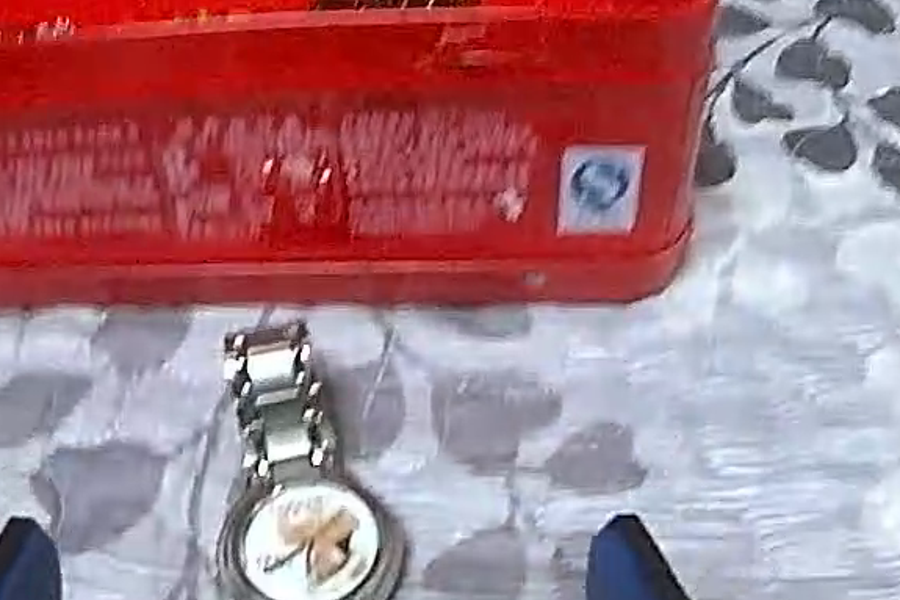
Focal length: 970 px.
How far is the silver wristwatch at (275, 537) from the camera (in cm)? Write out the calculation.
Real span ≈ 2.9 cm
Opposite edges: (216, 565), (368, 495)
Span in pixels = √((368 − 216)² + (565 − 495)²) = 167 px
Depth = focal length × real span / span in pixels = 970 × 2.9 / 167 = 16.8 cm
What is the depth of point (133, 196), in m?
0.186
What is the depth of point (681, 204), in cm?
18.0
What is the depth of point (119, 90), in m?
0.168
